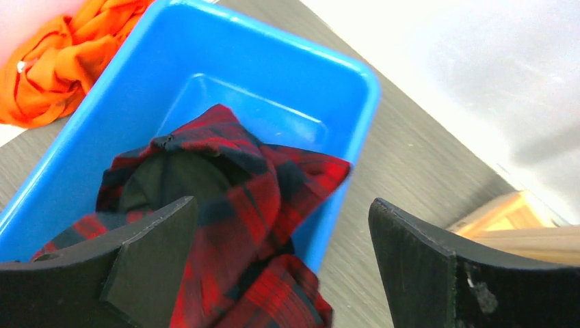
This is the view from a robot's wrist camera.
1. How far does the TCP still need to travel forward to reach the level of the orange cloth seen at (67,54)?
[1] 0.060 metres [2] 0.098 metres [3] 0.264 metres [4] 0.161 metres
3
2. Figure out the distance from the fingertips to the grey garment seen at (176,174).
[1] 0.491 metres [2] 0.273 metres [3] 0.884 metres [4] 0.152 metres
4
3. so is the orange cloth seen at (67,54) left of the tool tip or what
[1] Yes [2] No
1
